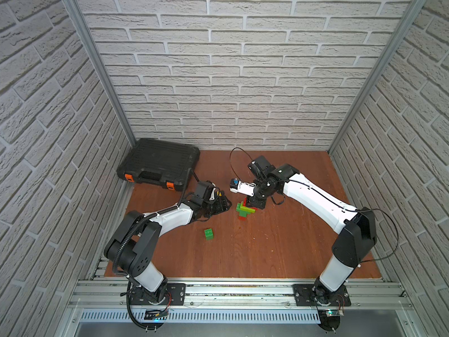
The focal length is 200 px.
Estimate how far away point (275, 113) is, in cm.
107.9
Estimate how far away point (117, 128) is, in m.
1.05
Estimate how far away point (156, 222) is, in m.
0.50
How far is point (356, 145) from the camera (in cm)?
104.1
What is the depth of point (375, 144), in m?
0.91
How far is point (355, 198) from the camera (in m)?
1.04
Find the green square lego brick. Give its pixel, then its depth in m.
(208, 232), 0.874 m
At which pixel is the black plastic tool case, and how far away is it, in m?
(168, 165), 1.075 m
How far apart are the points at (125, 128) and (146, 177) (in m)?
0.31
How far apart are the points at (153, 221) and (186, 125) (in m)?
0.75
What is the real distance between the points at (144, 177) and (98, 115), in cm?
34.6
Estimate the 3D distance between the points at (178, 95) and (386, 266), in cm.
120.1
